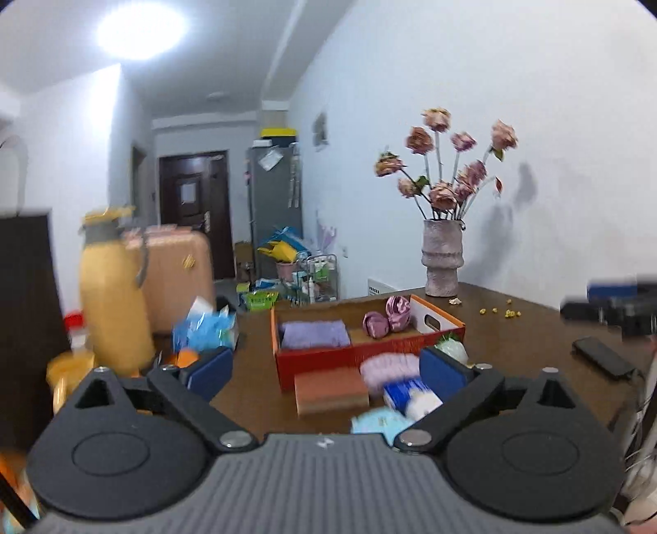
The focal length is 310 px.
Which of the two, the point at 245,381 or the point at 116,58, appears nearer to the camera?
the point at 245,381

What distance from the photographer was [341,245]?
235.3 cm

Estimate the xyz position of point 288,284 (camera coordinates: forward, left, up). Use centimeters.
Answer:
(298.6, 38.4, -9.3)

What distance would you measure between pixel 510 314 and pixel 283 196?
2901mm

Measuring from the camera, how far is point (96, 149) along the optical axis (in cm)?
209.8

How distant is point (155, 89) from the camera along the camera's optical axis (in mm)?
2809

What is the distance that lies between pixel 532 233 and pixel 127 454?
100.4 cm

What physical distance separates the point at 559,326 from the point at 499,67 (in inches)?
32.59

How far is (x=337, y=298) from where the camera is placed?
253.5 centimetres

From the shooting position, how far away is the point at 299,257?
8.930 ft

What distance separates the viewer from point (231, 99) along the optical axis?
143.07 inches

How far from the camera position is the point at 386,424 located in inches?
12.50

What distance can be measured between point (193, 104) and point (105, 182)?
2078mm

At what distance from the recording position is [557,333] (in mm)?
562

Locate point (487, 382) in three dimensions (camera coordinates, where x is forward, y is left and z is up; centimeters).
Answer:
(8.2, -5.0, -3.4)

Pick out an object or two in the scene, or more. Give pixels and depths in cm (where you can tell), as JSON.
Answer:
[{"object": "black phone", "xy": [604, 357]}, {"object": "folded purple cloth", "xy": [314, 333], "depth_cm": 61.8}, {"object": "orange box", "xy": [361, 353], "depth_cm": 46.6}, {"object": "yellow thermos", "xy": [113, 288], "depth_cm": 46.7}, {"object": "orange sponge", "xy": [331, 390], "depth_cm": 40.8}, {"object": "blue-white pack", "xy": [411, 397], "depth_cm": 36.1}]

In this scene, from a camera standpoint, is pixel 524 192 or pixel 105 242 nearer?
pixel 105 242

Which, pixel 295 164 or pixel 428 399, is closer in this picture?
pixel 428 399
